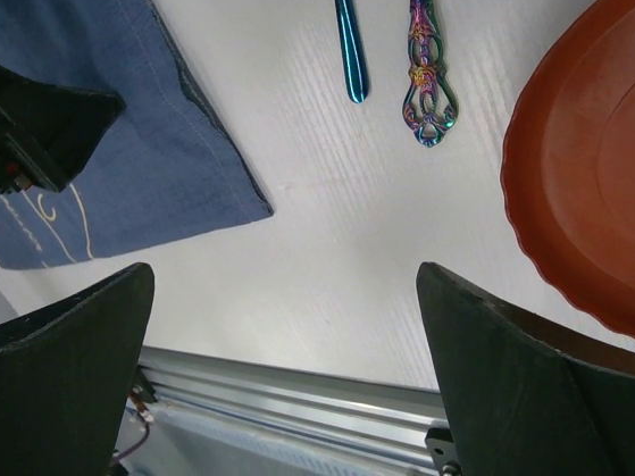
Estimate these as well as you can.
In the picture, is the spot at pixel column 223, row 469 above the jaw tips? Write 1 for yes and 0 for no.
0

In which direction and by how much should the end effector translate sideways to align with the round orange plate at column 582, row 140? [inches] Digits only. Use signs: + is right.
+4.8

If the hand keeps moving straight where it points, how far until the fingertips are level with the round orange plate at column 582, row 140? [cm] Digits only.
5.7

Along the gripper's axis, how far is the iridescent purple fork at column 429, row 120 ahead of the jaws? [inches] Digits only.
3.4

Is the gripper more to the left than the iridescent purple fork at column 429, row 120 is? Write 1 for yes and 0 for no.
1

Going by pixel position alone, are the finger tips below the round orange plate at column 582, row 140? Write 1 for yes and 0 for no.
1

